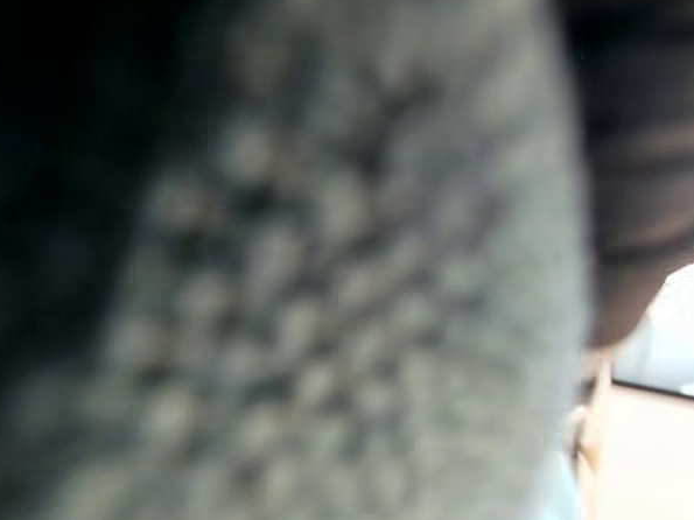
Query: is the point at (416, 163) closer than 3.6 centimeters to the camera
(1) Yes
(2) No
Result: 2
Query: What's the 3D distance the point at (503, 105) to the point at (516, 475)?
(1) 1.7 centimeters
(2) 7.5 centimeters
(3) 3.6 centimeters
Result: 2
Query: Is the camera more than 4 centimeters away from the point at (503, 105)?
(1) No
(2) Yes
Result: 2
